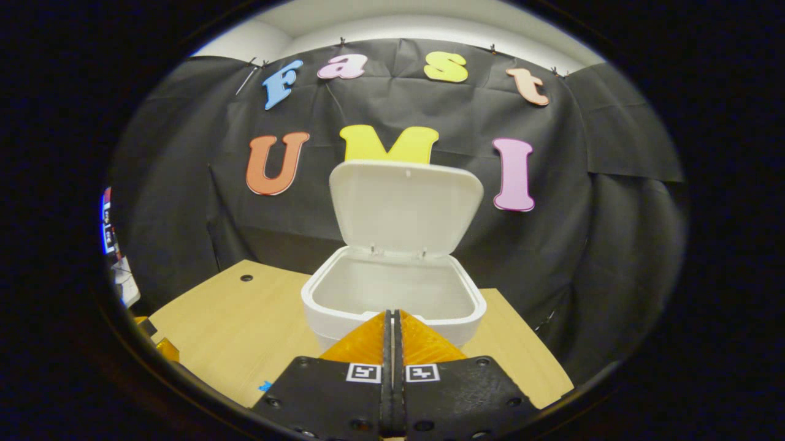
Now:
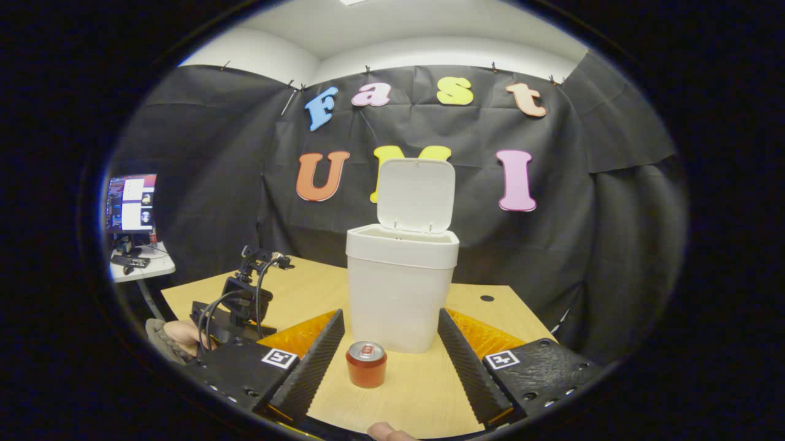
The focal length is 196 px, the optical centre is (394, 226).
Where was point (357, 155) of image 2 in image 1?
[319, 136]
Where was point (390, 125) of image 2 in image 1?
[363, 100]
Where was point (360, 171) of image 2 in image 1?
[322, 156]
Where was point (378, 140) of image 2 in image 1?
[346, 118]
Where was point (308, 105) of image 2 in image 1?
[266, 81]
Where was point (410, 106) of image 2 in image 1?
[389, 80]
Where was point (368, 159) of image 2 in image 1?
[332, 141]
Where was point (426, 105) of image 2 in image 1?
[410, 79]
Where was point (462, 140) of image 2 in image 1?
[451, 122]
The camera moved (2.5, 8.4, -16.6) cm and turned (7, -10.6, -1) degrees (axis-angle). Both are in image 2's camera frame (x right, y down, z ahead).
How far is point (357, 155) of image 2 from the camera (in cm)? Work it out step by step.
In image 1: (319, 136)
Lens distortion: too large to triangulate
Estimated depth: about 88.8 cm
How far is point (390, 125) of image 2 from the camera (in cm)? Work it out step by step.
In image 1: (363, 100)
Lens distortion: too large to triangulate
Estimated depth: about 84.7 cm
